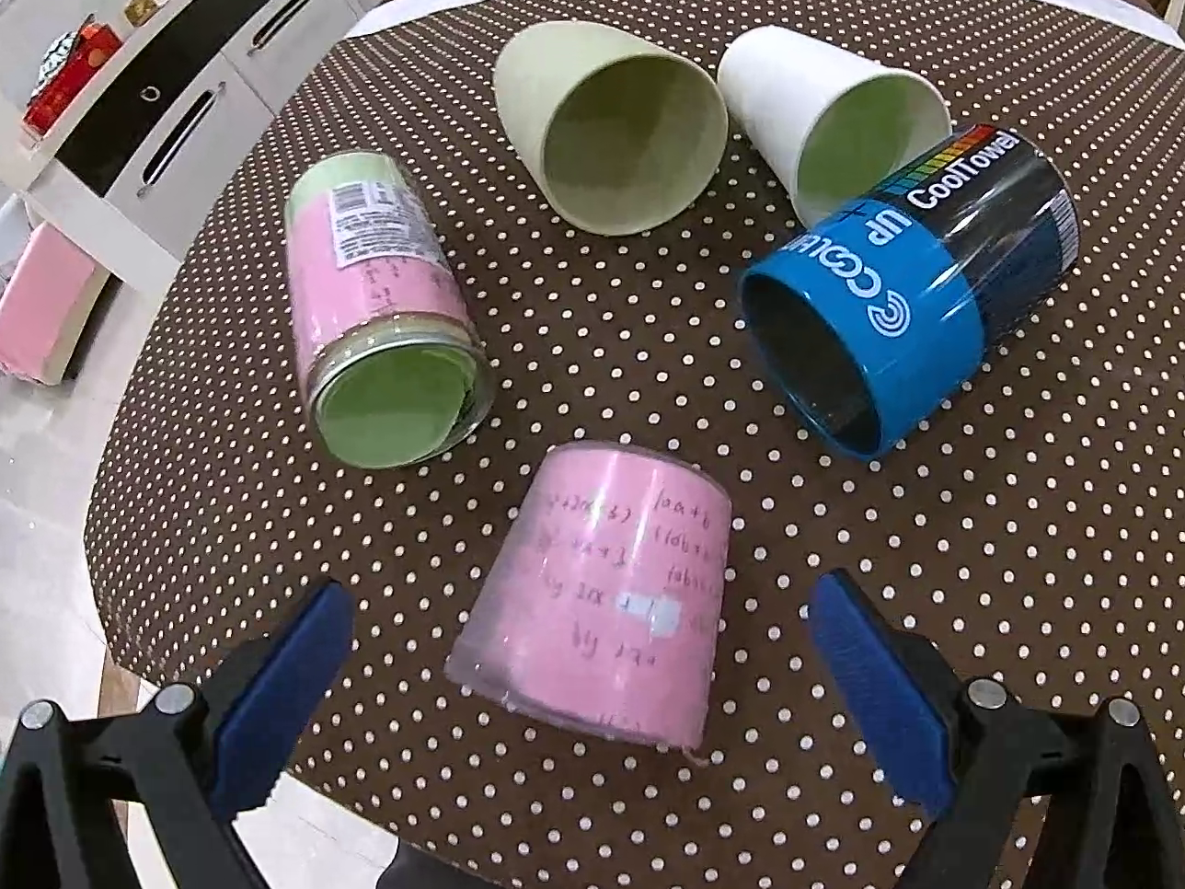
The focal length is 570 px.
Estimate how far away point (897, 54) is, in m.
0.24
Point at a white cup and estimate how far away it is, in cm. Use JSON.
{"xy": [836, 118], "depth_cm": 16.7}
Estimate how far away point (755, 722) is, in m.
0.15
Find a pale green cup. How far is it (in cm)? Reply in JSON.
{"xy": [615, 127], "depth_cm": 22.2}
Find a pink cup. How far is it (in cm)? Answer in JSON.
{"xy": [606, 596], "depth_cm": 12.4}
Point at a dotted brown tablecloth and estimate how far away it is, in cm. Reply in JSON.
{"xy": [1039, 587], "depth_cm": 13.7}
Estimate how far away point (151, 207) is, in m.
0.85
